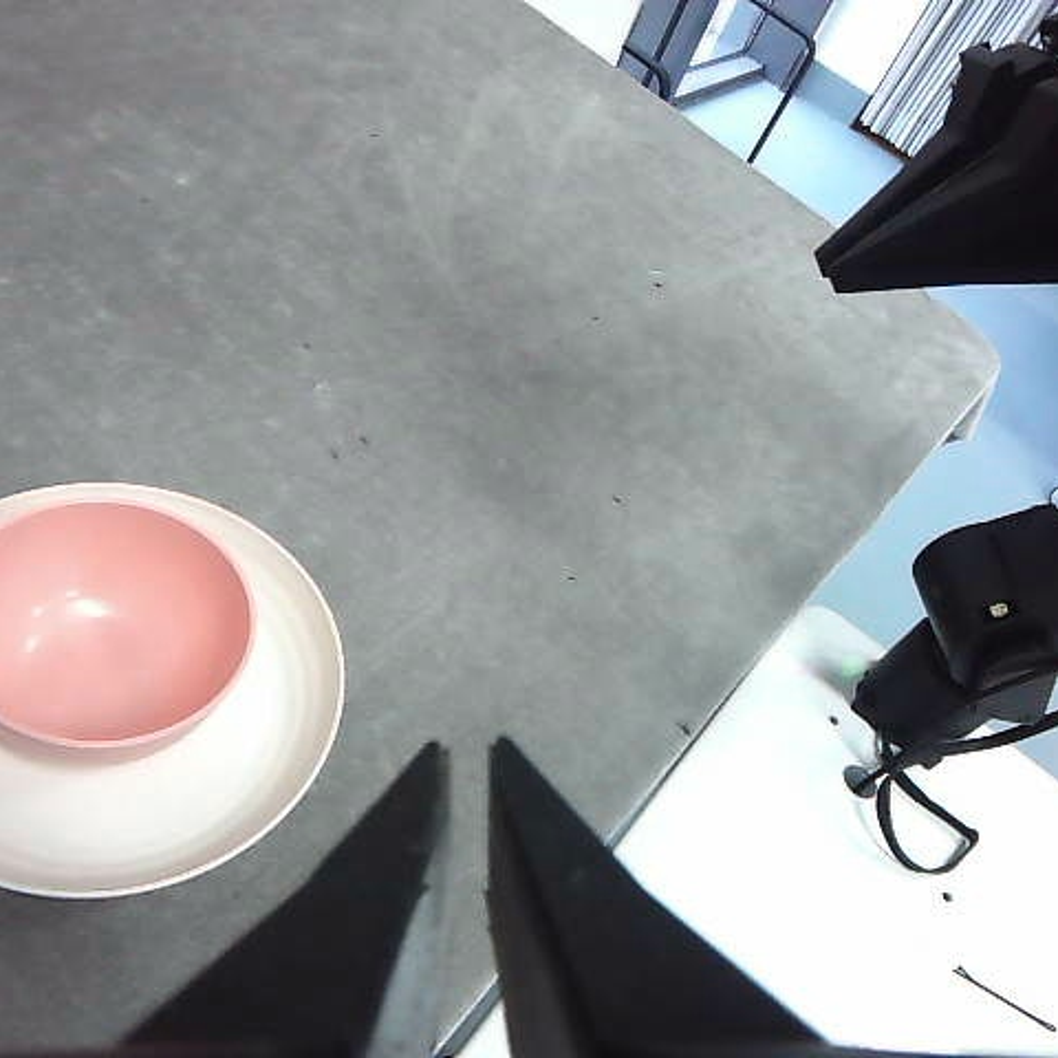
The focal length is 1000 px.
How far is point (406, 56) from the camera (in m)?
0.939
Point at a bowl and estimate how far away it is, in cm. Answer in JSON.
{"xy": [95, 622], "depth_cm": 46.9}
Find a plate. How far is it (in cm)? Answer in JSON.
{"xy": [82, 816], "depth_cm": 41.1}
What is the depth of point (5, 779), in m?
0.409
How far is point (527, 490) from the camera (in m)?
0.621
